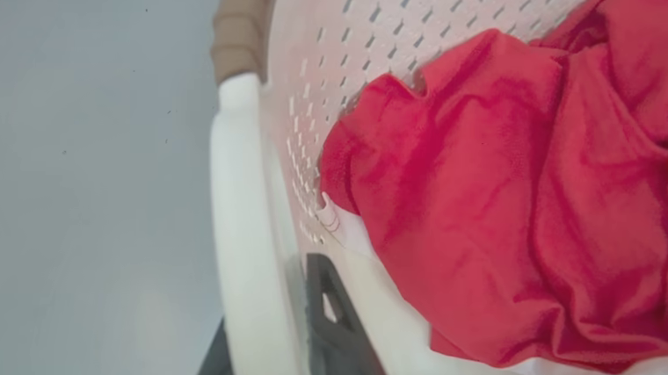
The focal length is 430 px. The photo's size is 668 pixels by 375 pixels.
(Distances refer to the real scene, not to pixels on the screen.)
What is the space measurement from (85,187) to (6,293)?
2.91 inches

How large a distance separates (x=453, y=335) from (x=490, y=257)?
40mm

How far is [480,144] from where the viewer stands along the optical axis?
0.208 m

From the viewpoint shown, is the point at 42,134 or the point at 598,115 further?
the point at 42,134

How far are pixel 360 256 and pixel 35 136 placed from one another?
19.5 centimetres

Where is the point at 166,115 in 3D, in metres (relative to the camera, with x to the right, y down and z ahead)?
(-0.096, -0.041, 0.239)

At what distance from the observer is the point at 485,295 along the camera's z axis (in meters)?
0.198

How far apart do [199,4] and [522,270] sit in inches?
8.68

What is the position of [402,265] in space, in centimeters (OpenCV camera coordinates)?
(3.2, 3.8, 21.0)

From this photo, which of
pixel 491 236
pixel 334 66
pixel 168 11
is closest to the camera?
pixel 334 66

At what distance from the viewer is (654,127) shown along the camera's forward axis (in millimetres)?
176

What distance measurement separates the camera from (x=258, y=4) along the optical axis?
0.089m

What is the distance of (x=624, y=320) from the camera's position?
18.2 cm

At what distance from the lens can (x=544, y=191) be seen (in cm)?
19.8

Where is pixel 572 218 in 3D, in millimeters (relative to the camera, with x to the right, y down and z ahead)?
(99, 13, 191)

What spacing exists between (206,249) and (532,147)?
6.71 inches

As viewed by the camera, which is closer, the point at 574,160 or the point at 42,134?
the point at 574,160

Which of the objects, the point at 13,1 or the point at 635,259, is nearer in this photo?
the point at 635,259

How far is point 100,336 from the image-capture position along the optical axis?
0.732 ft

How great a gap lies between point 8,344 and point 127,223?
3.72 inches

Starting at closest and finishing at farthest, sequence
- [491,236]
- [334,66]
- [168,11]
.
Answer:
[334,66]
[491,236]
[168,11]

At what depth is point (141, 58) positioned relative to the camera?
0.790 feet

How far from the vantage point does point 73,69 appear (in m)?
0.237
